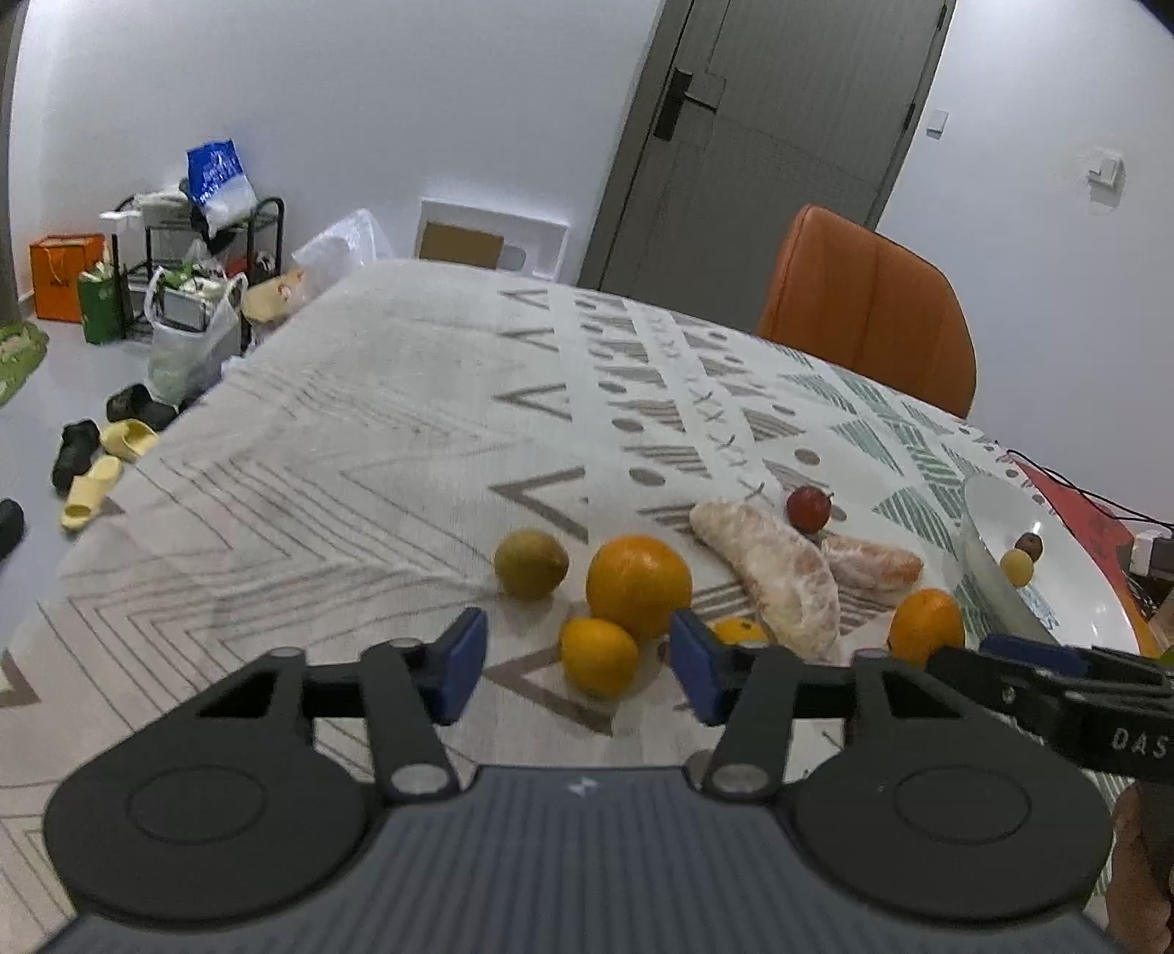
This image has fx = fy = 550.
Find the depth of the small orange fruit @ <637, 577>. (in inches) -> approx. 7 in
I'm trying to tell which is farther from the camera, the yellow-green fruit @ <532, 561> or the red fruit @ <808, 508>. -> the red fruit
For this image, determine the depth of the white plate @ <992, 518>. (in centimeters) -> approx. 33 cm
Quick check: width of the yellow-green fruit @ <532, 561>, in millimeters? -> approx. 24 mm
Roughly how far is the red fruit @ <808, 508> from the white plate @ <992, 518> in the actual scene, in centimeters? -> approx. 20 cm
